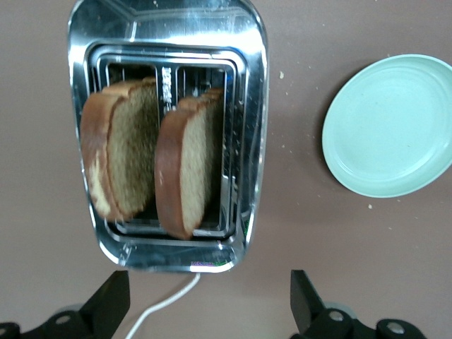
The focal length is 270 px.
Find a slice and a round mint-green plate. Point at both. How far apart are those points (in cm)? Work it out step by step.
Slice: pixel (120, 116), depth ≈ 18.9 cm
Round mint-green plate: pixel (386, 137), depth ≈ 39.4 cm
Difference across the image ≈ 30.4 cm
Depth difference = 39.4 − 18.9 = 20.5 cm
Straight-line distance = √(difference across the image² + depth difference²) = √(30.4² + 20.5²) = 36.7 cm
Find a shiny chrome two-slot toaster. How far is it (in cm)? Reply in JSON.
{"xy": [198, 45], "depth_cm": 19.4}
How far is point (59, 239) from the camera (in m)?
0.468
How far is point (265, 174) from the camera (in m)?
0.423
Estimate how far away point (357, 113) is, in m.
0.382
